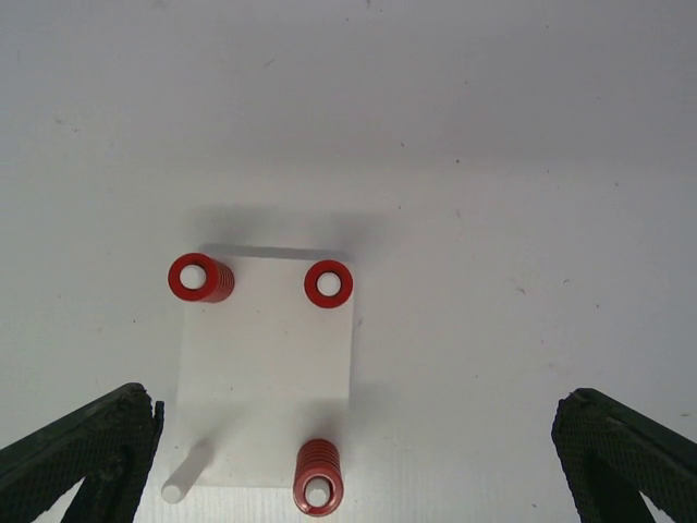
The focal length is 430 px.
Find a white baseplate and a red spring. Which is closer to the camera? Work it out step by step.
White baseplate: at (265, 369), depth ≈ 30.2 cm
Red spring: at (318, 457), depth ≈ 26.4 cm
Depths: 26.4 < 30.2
Closer to the camera: red spring
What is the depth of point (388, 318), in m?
0.33
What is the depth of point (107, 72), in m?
0.33
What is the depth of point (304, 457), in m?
0.27
